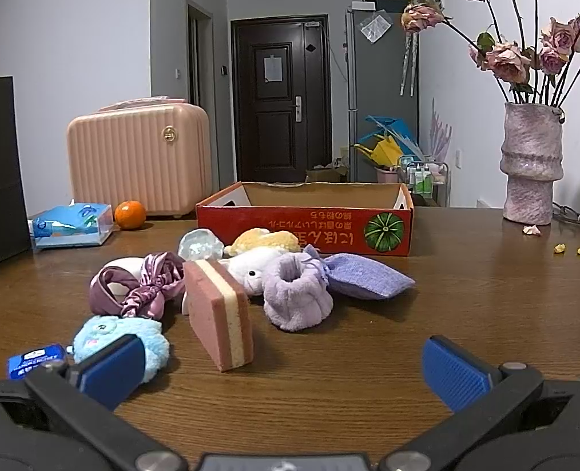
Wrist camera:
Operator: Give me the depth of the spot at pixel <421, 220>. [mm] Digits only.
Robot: 818
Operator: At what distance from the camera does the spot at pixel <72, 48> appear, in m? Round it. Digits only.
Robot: 2.88
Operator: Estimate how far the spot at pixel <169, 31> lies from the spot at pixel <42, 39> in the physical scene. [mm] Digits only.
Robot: 1121
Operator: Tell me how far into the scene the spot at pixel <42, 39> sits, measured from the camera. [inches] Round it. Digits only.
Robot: 113
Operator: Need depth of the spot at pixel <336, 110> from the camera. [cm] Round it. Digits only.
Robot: 501
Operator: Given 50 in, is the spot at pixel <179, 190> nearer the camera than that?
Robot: yes
